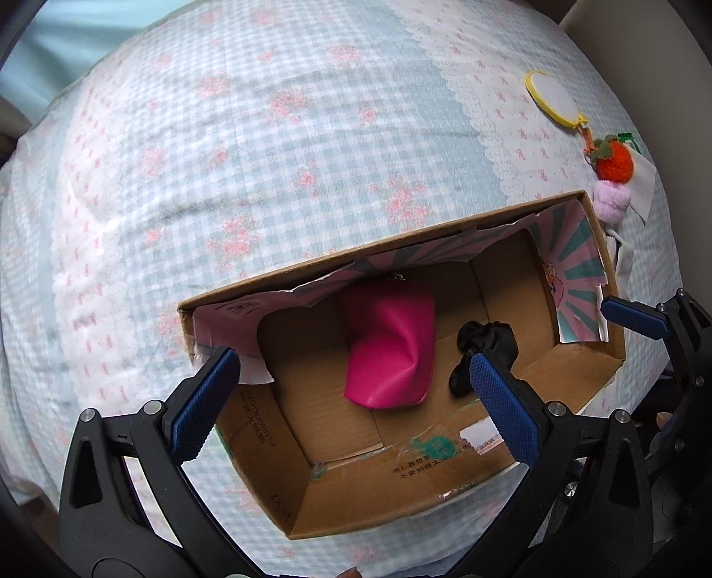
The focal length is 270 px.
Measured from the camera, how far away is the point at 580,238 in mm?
184

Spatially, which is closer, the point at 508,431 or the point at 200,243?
the point at 508,431

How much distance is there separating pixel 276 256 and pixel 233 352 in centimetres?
14.2

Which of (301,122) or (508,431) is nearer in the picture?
(508,431)

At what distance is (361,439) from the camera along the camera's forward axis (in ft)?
0.707

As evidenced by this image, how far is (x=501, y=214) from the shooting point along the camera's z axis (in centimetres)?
15.4

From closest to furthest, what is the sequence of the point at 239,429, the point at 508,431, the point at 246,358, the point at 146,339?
the point at 508,431 → the point at 239,429 → the point at 246,358 → the point at 146,339

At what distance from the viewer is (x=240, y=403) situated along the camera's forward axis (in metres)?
0.152

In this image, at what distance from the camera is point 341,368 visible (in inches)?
8.77

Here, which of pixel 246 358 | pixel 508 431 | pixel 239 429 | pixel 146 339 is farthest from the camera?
pixel 146 339

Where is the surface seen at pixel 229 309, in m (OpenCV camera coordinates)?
(-0.082, 0.024, 0.162)

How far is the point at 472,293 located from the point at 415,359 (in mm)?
102

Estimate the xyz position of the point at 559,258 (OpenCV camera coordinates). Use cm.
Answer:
(20.0, -1.3, 21.7)

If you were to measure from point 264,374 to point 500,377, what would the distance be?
16.7 cm

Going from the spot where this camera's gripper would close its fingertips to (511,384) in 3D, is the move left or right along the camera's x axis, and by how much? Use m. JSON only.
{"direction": "right", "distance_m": 0.055}

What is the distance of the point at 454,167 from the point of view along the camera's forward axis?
0.855 feet

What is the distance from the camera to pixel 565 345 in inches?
8.69

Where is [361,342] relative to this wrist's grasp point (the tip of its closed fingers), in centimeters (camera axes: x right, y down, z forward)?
(0.3, 1.9, 7.5)

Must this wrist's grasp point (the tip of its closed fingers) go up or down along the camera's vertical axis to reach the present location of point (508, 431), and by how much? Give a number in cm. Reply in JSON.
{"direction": "down", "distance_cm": 2.0}

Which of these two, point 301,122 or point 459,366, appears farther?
point 301,122

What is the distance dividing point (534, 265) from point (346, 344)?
0.697 ft

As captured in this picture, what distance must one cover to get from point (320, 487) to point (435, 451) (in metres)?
0.096

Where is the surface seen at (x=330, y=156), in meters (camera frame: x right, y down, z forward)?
(-0.026, -0.112, 0.248)

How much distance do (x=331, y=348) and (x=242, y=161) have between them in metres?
0.198

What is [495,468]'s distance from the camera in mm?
132

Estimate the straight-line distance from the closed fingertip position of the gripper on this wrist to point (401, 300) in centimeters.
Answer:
7.7

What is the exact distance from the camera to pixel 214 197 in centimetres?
23.4
